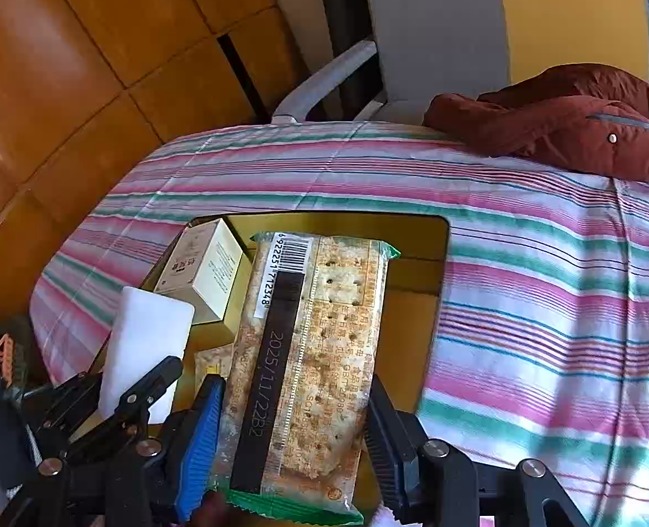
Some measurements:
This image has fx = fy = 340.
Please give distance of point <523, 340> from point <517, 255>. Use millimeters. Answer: 78
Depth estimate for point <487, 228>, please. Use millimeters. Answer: 282
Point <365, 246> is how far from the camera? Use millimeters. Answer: 124
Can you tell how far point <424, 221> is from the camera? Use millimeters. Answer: 250
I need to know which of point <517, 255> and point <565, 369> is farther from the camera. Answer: point <517, 255>
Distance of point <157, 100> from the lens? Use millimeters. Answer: 841
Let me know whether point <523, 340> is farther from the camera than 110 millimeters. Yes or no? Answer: yes
